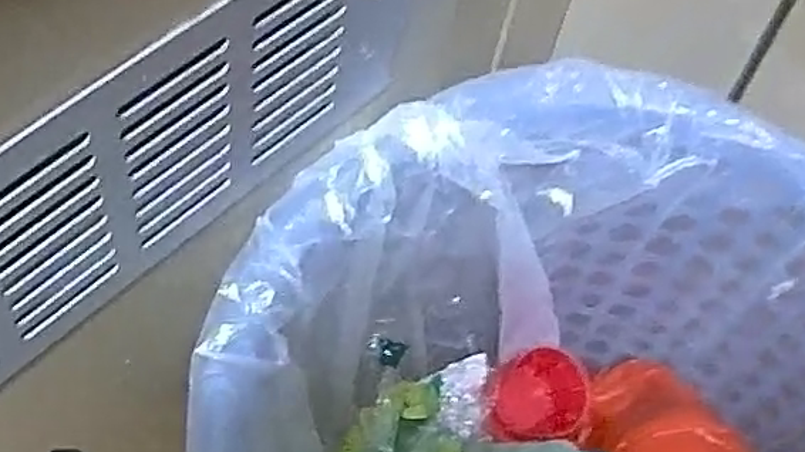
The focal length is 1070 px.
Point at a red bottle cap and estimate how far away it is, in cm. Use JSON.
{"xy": [542, 388], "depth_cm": 37.3}
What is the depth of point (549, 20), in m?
0.360
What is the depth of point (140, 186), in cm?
23.3
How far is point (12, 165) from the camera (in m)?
0.194
